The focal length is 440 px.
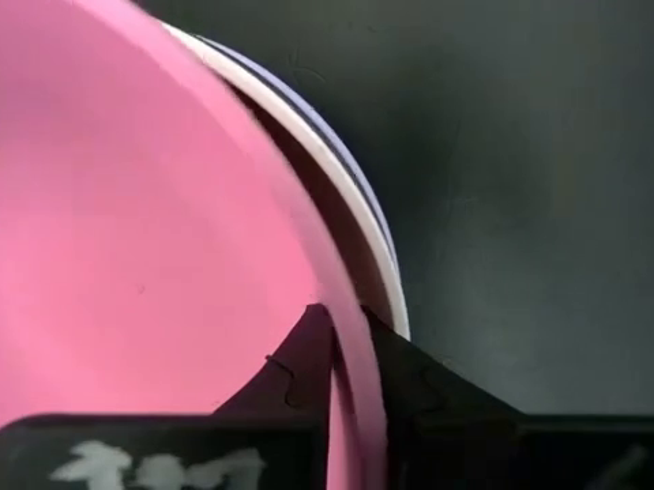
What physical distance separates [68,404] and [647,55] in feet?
0.722

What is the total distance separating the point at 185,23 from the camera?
164mm

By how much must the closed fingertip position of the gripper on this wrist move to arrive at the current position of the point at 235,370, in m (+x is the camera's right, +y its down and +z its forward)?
(-0.028, 0.016, 0.014)

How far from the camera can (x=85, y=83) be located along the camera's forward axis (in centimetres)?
9.9

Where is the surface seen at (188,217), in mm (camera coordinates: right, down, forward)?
(-36, -7, 114)

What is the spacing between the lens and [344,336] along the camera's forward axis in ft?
0.273

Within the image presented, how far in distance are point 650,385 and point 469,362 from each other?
0.070 metres

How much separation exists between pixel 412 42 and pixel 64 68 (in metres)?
0.114

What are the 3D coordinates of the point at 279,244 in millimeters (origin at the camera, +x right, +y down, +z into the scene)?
(-11, 0, 105)

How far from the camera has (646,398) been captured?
19.0 centimetres

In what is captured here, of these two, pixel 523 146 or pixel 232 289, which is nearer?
pixel 232 289

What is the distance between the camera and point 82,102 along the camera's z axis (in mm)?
103

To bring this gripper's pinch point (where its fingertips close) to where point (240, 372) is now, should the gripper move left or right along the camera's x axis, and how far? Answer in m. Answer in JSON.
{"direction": "left", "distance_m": 0.027}

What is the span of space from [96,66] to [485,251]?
14.7 cm

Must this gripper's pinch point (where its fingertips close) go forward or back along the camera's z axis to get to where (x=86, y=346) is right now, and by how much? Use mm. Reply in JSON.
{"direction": "forward", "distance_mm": 23}

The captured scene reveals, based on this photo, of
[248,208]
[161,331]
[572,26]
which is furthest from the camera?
[572,26]

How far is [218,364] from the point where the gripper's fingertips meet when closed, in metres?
0.039

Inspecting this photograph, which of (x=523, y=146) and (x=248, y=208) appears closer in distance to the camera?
(x=248, y=208)

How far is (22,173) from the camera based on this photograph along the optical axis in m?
0.119

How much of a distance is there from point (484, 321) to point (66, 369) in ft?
0.514

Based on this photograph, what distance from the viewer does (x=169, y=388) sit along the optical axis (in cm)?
13.0

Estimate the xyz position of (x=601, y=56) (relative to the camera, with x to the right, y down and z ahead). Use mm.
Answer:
(91, -63, 155)

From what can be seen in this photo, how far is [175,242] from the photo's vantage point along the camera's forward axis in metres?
0.119

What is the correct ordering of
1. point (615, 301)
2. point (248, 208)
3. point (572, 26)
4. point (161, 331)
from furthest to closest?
point (615, 301) > point (572, 26) > point (161, 331) > point (248, 208)

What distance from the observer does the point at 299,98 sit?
164 millimetres

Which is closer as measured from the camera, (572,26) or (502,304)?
(572,26)

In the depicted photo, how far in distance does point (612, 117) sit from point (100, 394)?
7.66 inches
